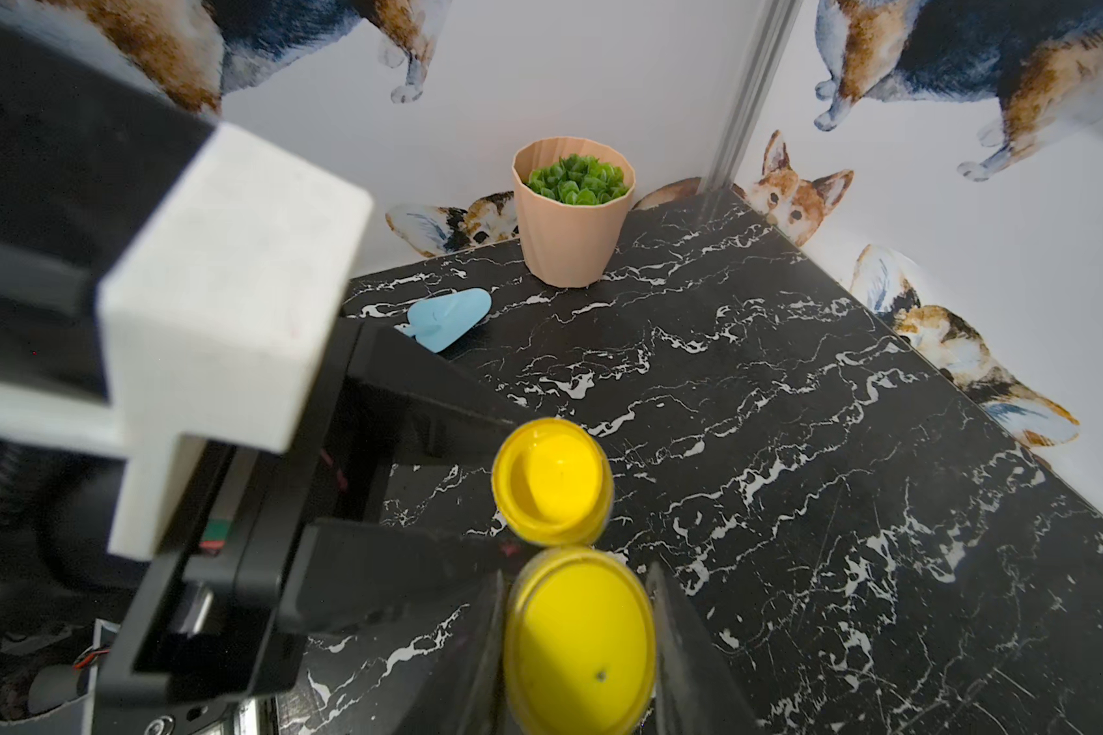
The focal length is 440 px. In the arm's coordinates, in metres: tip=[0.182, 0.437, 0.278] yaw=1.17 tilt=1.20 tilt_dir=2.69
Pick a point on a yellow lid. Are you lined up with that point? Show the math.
Yellow lid: at (552, 472)
Going straight down, the gripper lands at: (587, 599)
Offset right in the image ≈ -0.009 m
Offset up in the image ≈ 0.029 m
Image right, in the arm's axes = (cos(yaw), sin(yaw)) = (cos(1.17), sin(1.17)) = (0.390, 0.921)
Image up, in the arm's axes = (-sin(yaw), cos(yaw)) = (-0.921, 0.390)
Move = offset right · image right + offset up · image up = -0.009 · (0.390, 0.921) + 0.029 · (-0.921, 0.390) = (-0.030, 0.003) m
Target = tip + move = (0.182, 0.437) + (-0.030, 0.003) = (0.152, 0.440) m
Length of the move = √((-0.030)² + 0.003²) = 0.030 m
Lined up (within 0.02 m)? 0.030 ≥ 0.02, so no
